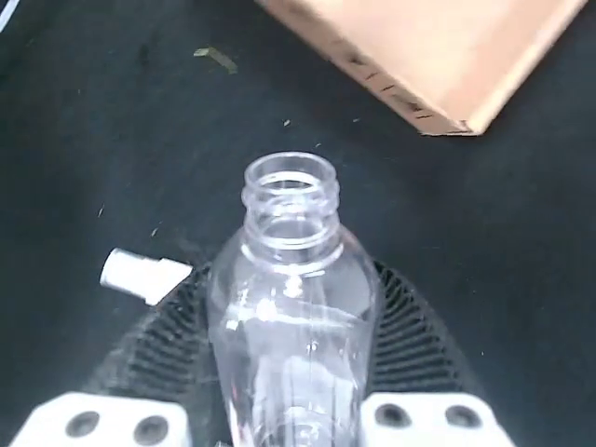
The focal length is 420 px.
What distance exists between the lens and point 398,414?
0.078 m

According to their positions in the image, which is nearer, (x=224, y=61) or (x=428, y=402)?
(x=428, y=402)

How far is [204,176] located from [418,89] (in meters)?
0.125

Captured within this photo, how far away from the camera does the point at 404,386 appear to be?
8.5 centimetres

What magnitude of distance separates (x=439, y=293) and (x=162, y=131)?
18.0cm

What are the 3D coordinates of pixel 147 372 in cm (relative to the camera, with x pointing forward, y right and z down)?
(8.8, -3.0, 3.2)

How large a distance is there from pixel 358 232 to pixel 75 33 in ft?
0.589

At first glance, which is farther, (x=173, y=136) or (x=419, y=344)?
(x=173, y=136)

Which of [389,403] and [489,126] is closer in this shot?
[389,403]

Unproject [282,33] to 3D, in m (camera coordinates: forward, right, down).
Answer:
(0.220, -0.005, -0.096)

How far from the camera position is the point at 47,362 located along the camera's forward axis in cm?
24.1

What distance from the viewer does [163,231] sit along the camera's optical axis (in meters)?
0.233

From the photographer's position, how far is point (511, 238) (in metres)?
0.246

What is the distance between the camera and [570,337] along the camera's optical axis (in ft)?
0.850

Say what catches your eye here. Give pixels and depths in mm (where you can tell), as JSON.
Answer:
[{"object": "open-necked clear plastic bottle", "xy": [293, 349]}, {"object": "brown cardboard box", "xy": [438, 56], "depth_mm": 228}]

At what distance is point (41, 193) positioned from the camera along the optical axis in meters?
0.226

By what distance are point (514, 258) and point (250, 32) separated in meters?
0.195

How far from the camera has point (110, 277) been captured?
0.235 m
